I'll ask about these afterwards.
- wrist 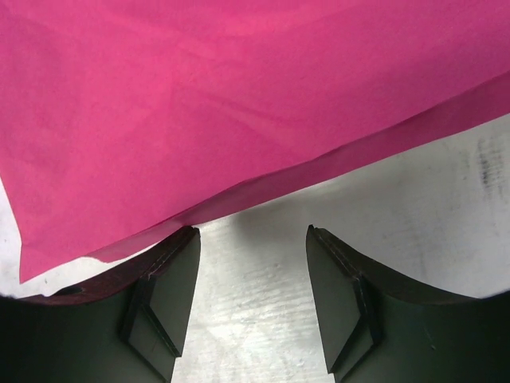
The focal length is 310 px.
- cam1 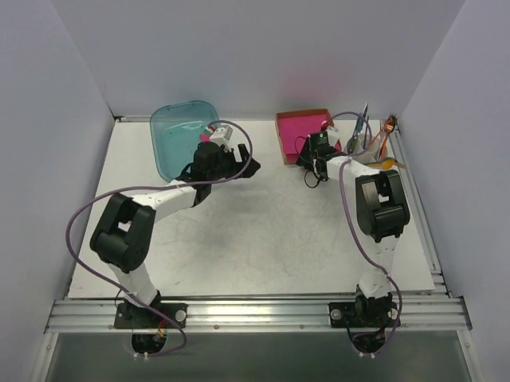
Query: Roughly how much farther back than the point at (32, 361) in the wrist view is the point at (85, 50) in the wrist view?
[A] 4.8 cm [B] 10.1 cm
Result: [B]
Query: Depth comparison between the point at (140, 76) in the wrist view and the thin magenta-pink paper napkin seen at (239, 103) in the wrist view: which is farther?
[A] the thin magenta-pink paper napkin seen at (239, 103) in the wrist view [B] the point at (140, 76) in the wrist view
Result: [B]
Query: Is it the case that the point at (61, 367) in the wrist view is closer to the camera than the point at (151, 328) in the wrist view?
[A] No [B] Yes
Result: [B]
